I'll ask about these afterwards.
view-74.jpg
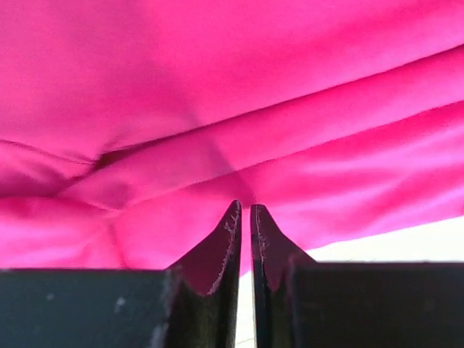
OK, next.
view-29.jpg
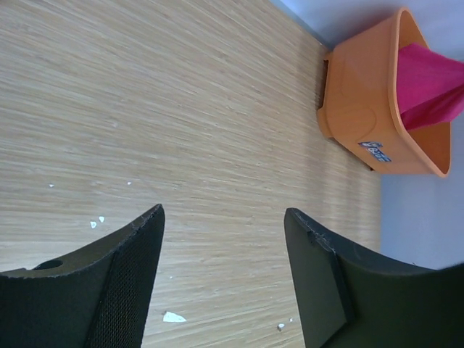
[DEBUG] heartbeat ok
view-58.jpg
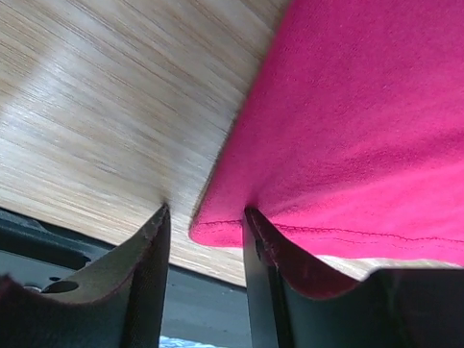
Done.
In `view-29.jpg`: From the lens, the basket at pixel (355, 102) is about 54.8 cm away.
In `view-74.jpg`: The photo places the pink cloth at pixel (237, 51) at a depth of 11.5 cm.
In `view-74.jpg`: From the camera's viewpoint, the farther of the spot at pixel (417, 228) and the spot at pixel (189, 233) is the spot at pixel (417, 228).
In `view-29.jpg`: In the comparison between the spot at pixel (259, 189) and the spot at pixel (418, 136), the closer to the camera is the spot at pixel (259, 189).
